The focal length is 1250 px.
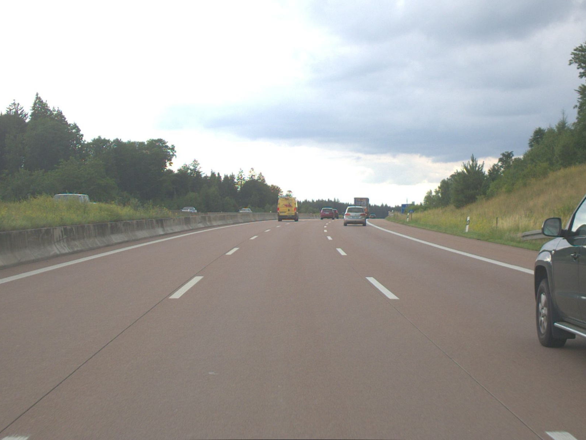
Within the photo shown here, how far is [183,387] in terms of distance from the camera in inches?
410

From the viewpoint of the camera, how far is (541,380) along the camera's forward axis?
36.0ft

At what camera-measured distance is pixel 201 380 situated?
1078 centimetres

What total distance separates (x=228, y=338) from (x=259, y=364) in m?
2.27

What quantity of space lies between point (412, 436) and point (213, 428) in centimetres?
134

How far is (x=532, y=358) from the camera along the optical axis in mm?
12492

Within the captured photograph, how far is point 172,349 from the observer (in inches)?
511

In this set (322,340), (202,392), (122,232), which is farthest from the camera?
(122,232)

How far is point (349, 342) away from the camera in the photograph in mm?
13776

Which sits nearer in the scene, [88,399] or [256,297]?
[88,399]

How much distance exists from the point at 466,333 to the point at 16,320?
571 centimetres

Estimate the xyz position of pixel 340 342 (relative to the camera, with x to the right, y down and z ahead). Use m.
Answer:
(0.52, 1.34, 13.77)

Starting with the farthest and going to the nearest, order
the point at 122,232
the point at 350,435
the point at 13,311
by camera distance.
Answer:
the point at 122,232 > the point at 13,311 > the point at 350,435

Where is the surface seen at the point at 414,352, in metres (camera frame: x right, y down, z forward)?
(1.26, 1.35, 12.96)

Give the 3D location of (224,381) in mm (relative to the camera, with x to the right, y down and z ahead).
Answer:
(-587, 1377, 10784)

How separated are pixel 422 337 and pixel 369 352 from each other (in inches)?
60.5

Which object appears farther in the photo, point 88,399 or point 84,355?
point 84,355

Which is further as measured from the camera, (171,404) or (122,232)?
(122,232)

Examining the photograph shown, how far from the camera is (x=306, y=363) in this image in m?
11.9

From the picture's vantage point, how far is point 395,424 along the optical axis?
8.71m

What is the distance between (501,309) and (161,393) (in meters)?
9.36

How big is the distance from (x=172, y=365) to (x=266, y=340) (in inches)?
96.4

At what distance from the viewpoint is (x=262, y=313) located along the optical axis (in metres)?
17.3
